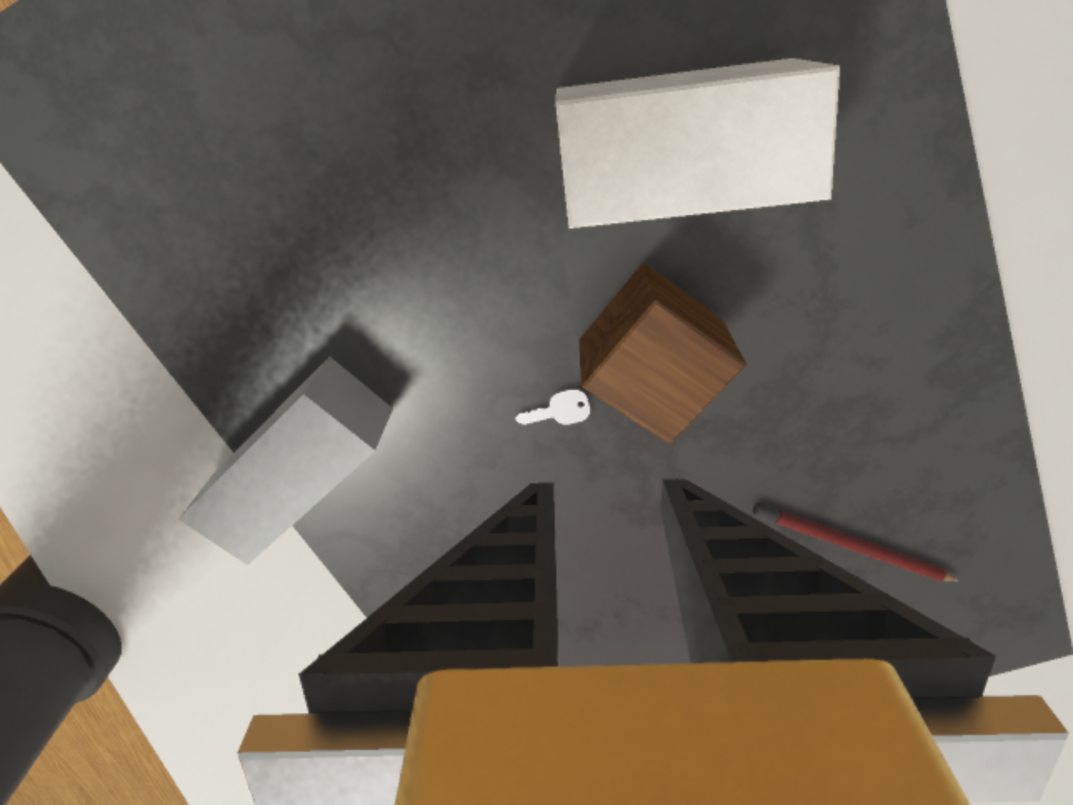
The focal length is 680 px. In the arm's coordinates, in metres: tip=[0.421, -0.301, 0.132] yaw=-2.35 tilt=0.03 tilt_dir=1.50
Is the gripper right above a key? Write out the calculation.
Key: at (560, 407)
Going straight down, the gripper lands at: (581, 224)
Offset right in the picture: about -0.012 m
Offset up in the picture: about -0.096 m
Picture right, in the arm's axes = (cos(yaw), sin(yaw)) = (cos(-2.35), sin(-2.35)) = (-0.703, -0.711)
Picture up, in the arm's axes = (-sin(yaw), cos(yaw)) = (0.711, -0.703)
Move = offset right * picture right + offset up * picture up = -0.012 * (-0.703, -0.711) + (-0.096) * (0.711, -0.703) = (-0.060, 0.076) m
Goal = tip + move = (0.421, -0.301) + (-0.060, 0.076) = (0.361, -0.225) m
Distance to move = sqrt((-0.060)^2 + 0.076^2) = 0.097 m
Lined up (within 0.02 m)? 0.097 >= 0.02, so no
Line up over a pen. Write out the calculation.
Pen: at (850, 542)
Going straight down, the gripper lands at: (581, 224)
Offset right in the picture: about 0.150 m
Offset up in the picture: about -0.185 m
Picture right, in the arm's axes = (cos(yaw), sin(yaw)) = (cos(-2.35), sin(-2.35)) = (-0.703, -0.711)
Picture up, in the arm's axes = (-sin(yaw), cos(yaw)) = (0.711, -0.703)
Move = offset right * picture right + offset up * picture up = 0.150 * (-0.703, -0.711) + (-0.185) * (0.711, -0.703) = (-0.237, 0.023) m
Goal = tip + move = (0.421, -0.301) + (-0.237, 0.023) = (0.184, -0.278) m
Distance to move = sqrt((-0.237)^2 + 0.023^2) = 0.238 m
Lined up before moving (within 0.02 m)? 0.238 >= 0.02, so no
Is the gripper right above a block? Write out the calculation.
Block: at (657, 354)
Going straight down, the gripper lands at: (581, 224)
Offset right in the picture: about 0.031 m
Offset up in the picture: about -0.043 m
Picture right, in the arm's axes = (cos(yaw), sin(yaw)) = (cos(-2.35), sin(-2.35)) = (-0.703, -0.711)
Picture up, in the arm's axes = (-sin(yaw), cos(yaw)) = (0.711, -0.703)
Move = offset right * picture right + offset up * picture up = 0.031 * (-0.703, -0.711) + (-0.043) * (0.711, -0.703) = (-0.052, 0.008) m
Goal = tip + move = (0.421, -0.301) + (-0.052, 0.008) = (0.369, -0.293) m
Distance to move = sqrt((-0.052)^2 + 0.008^2) = 0.053 m
Lined up (within 0.02 m)? 0.053 >= 0.02, so no
